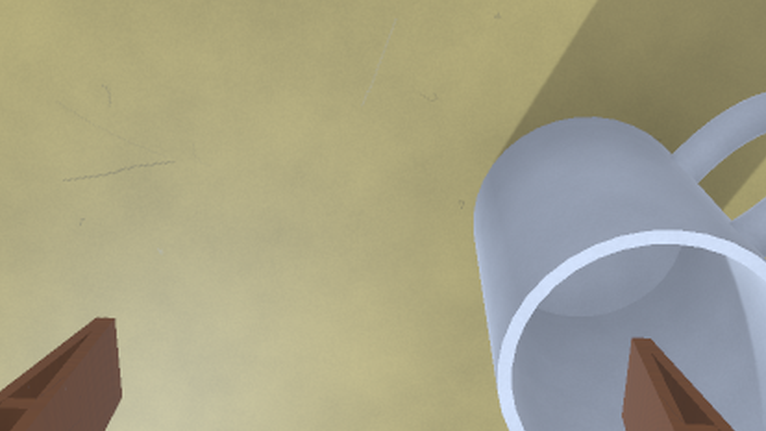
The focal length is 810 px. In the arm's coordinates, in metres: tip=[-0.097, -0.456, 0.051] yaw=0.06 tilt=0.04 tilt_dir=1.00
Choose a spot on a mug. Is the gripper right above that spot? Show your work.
Mug: at (652, 291)
Going straight down, the gripper lands at: (395, 121)
Offset right in the image ≈ 0.079 m
Offset up in the image ≈ -0.050 m
Image right, in the arm's axes = (cos(yaw), sin(yaw)) = (cos(0.06), sin(0.06)) = (0.998, 0.060)
Image up, in the arm's axes = (-sin(yaw), cos(yaw)) = (-0.060, 0.998)
Move = offset right · image right + offset up · image up = 0.079 · (0.998, 0.060) + (-0.050) · (-0.060, 0.998) = (0.082, -0.045) m
Target = tip + move = (-0.097, -0.456) + (0.082, -0.045) = (-0.015, -0.501) m
Length of the move = √(0.082² + (-0.045)²) = 0.094 m
Lined up (within 0.02 m)? 0.094 ≥ 0.02, so no
